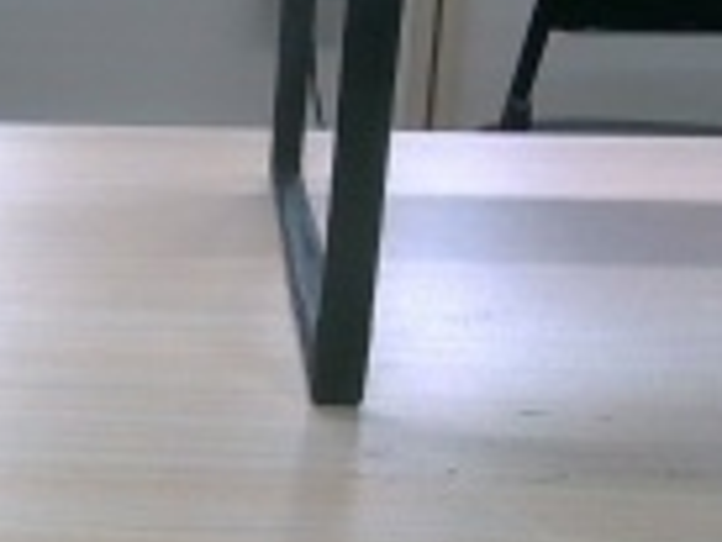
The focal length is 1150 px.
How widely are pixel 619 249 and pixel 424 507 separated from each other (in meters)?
0.196

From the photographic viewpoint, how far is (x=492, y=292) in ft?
1.250

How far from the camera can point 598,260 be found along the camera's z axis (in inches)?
16.30

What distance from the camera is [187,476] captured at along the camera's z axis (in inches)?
10.14

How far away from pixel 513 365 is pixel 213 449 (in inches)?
3.82

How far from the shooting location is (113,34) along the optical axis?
4.875 ft

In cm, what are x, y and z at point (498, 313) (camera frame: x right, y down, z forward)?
(3.9, 1.2, 36.6)

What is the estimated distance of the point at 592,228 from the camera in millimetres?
446

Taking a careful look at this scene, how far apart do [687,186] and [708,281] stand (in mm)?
104

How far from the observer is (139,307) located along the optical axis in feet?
1.135

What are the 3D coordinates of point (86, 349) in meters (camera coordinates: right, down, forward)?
(-0.077, 0.023, 0.317)

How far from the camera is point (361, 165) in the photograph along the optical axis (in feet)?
0.681

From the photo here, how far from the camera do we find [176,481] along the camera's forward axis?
0.838 ft

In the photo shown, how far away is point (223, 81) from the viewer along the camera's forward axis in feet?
5.026

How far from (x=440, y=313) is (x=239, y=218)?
0.107 m

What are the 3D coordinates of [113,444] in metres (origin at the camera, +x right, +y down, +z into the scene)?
(-0.059, 0.041, 0.268)

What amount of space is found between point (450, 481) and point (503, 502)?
12 millimetres
